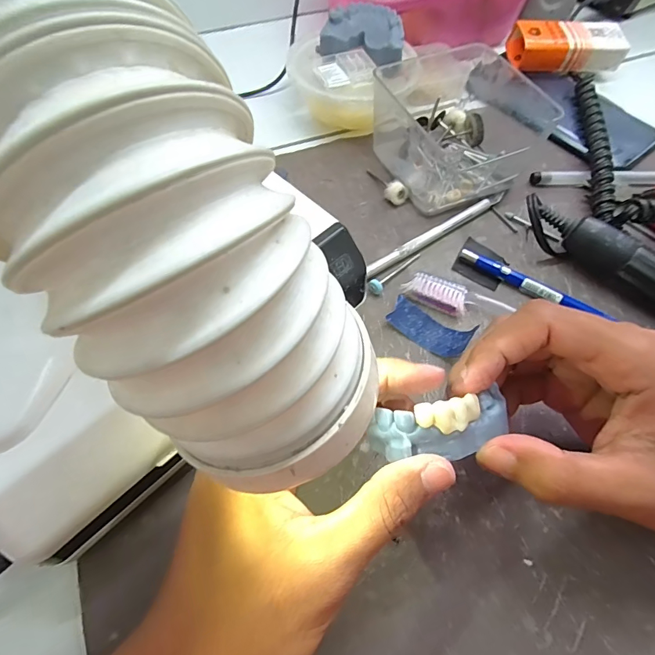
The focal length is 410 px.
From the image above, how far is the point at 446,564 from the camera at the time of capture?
7.79 inches

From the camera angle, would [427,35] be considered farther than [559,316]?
Yes

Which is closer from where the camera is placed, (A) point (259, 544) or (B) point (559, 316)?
(A) point (259, 544)

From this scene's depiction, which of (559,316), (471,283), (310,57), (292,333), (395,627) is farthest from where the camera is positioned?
(310,57)

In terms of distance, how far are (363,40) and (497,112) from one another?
13.0cm

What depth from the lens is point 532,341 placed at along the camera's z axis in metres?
0.157

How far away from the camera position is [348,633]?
184 millimetres

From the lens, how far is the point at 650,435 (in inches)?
6.08

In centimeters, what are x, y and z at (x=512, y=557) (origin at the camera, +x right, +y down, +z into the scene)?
(8.9, 11.1, 20.0)

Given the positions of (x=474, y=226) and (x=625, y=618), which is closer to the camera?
(x=625, y=618)

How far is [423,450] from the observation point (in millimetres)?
158

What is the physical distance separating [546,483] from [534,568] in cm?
7.8

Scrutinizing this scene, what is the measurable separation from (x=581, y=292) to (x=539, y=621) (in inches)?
7.59

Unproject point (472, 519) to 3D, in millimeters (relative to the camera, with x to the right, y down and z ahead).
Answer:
(73, 96, 207)

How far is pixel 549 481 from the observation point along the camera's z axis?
15.0cm

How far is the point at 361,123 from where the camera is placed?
1.110 feet

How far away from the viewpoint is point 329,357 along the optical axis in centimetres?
9.4

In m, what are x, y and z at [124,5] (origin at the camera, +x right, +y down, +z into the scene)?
(-0.032, -0.051, 0.066)

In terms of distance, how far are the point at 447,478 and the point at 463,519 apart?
0.247 ft

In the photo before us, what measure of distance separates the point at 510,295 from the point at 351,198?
5.25 inches

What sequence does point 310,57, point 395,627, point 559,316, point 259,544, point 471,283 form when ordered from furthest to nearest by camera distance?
point 310,57 > point 471,283 > point 395,627 > point 559,316 > point 259,544

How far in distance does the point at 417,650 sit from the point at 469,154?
0.323 m

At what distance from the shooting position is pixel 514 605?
191 mm
